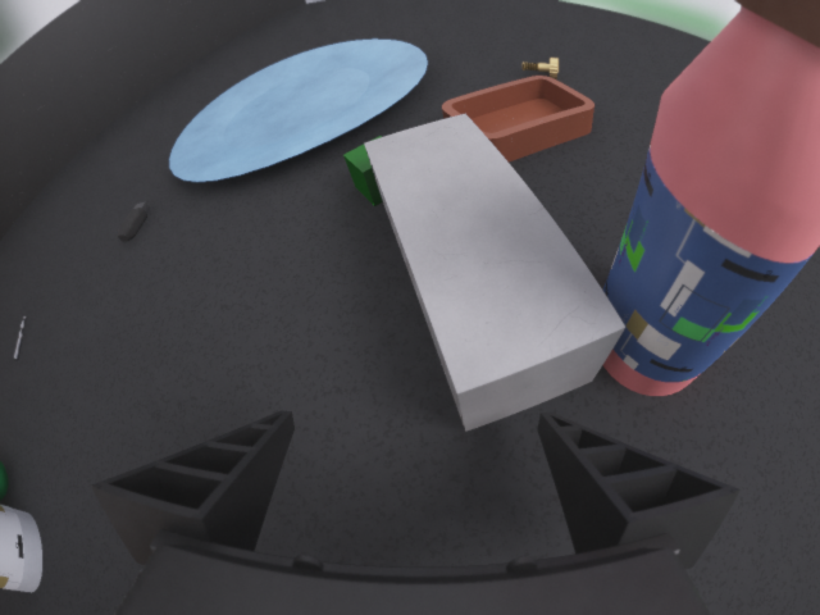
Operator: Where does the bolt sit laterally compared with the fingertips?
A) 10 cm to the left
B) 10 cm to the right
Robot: B
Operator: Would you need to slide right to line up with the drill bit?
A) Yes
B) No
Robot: B
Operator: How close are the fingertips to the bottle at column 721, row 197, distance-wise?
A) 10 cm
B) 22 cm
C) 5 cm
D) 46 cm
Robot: A
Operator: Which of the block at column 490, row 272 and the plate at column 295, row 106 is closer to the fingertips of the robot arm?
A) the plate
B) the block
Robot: B
